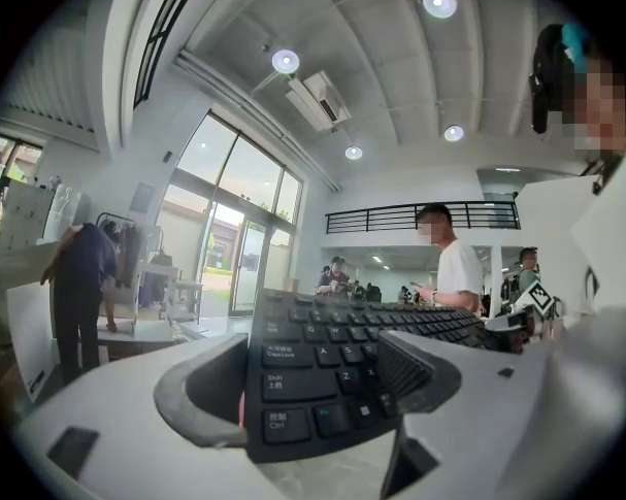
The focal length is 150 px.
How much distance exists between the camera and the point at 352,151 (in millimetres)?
3897

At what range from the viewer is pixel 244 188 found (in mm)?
3372

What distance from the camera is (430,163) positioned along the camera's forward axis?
12.236 ft

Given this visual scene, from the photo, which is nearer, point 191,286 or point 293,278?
point 191,286

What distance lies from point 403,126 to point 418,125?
1.483ft

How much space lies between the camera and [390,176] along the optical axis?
4448mm

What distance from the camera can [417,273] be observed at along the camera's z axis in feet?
19.260

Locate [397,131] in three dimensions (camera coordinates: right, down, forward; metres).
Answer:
(2.648, -3.760, 3.846)

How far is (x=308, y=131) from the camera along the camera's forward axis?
13.883ft

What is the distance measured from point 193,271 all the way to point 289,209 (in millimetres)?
3093

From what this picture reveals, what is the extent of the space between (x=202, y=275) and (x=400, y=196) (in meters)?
5.387

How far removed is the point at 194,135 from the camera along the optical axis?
2247 mm

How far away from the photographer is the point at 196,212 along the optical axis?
8.199 ft

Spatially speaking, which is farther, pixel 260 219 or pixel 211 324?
pixel 260 219

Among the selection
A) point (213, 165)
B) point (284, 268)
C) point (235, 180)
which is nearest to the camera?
point (213, 165)

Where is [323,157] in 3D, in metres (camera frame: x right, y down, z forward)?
(0.367, -3.360, 5.136)

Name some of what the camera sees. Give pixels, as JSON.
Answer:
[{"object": "keyboard", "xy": [314, 378]}]

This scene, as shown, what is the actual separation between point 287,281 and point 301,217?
196.3 cm
